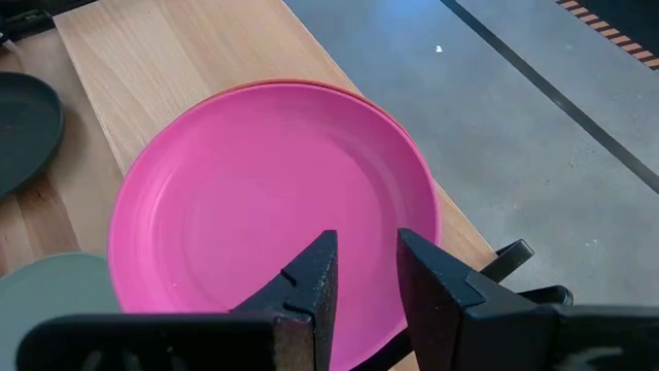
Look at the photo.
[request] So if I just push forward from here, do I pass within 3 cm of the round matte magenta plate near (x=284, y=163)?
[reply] No.
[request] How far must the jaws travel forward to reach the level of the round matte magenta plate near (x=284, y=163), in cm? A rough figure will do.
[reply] Around 13 cm.
